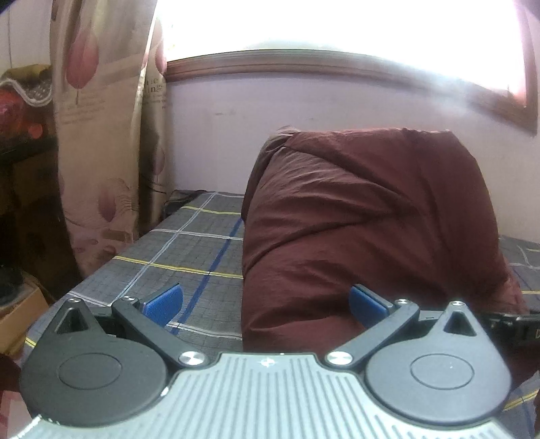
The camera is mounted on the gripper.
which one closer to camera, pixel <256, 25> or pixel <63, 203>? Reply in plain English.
The nearer one is pixel <63, 203>.
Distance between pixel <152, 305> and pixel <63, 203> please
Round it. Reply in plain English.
roughly 54 centimetres
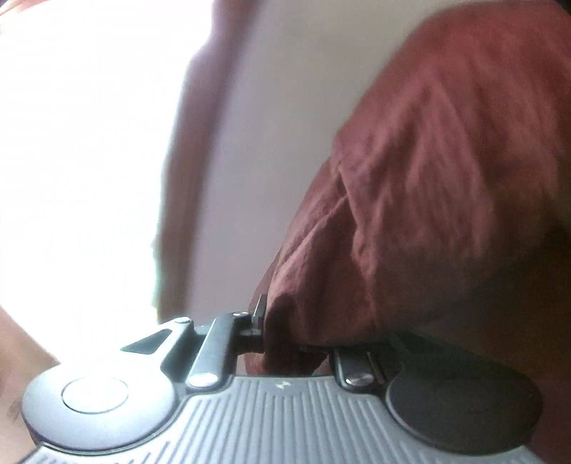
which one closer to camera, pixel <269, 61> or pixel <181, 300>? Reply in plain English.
The nearer one is pixel <269, 61>.
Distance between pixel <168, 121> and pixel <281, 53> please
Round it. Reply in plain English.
roughly 19 centimetres
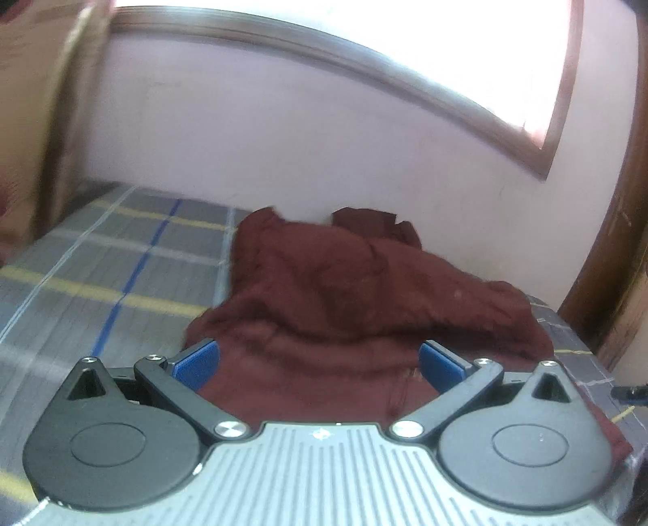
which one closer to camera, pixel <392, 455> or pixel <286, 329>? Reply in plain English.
The nearer one is pixel <392, 455>.
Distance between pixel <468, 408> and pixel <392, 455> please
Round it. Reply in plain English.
roughly 3 centimetres
